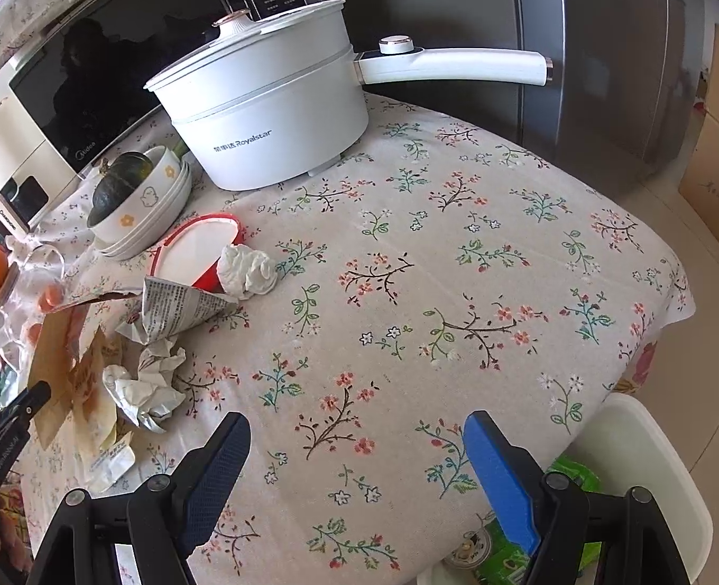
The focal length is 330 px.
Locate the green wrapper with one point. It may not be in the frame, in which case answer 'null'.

(588, 478)

